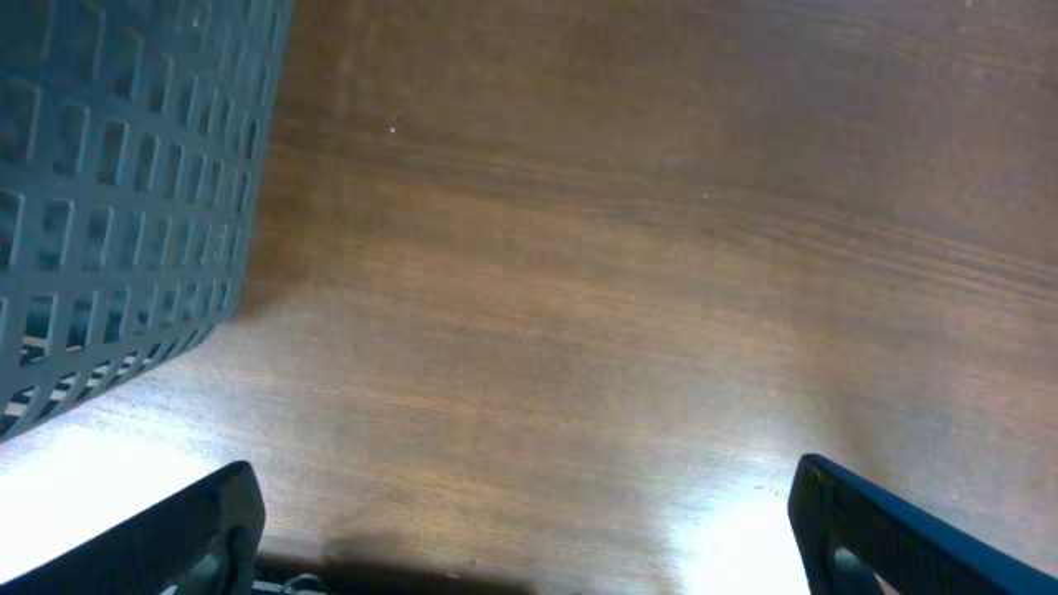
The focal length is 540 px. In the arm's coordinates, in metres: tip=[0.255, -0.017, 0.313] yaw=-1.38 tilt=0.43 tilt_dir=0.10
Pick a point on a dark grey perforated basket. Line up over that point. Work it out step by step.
Dark grey perforated basket: pixel (138, 76)
Spot straight below the gripper: (512, 331)
Gap right in the picture ≈ -0.162 m
Gap up in the picture ≈ 0.124 m
Picture right, in the arm's axes = (cos(yaw), sin(yaw)) = (cos(-1.38), sin(-1.38)) = (0.190, -0.982)
Picture up, in the arm's axes = (-sin(yaw), cos(yaw)) = (0.982, 0.190)
Move = gap right · picture right + gap up · picture up = -0.162 · (0.190, -0.982) + 0.124 · (0.982, 0.190) = (0.091, 0.183) m
New position = tip + move = (0.255, -0.017) + (0.091, 0.183) = (0.346, 0.166) m
Distance to move = √(0.091² + 0.183²) = 0.204 m
Lined up before moving (within 0.02 m)? 0.204 ≥ 0.02, so no
